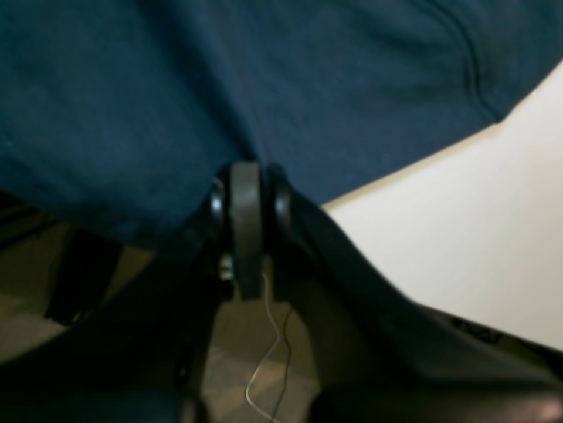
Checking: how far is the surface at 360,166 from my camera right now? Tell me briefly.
It's roughly 5.1 inches from the lens.
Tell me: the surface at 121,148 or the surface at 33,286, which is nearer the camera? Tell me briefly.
The closer one is the surface at 121,148.
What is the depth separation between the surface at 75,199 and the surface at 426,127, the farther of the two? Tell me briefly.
The gap is 0.9 inches.
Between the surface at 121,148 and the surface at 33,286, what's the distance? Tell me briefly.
It's about 34.5 inches.
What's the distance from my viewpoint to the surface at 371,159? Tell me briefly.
The camera is 5.1 inches from the surface at 371,159.
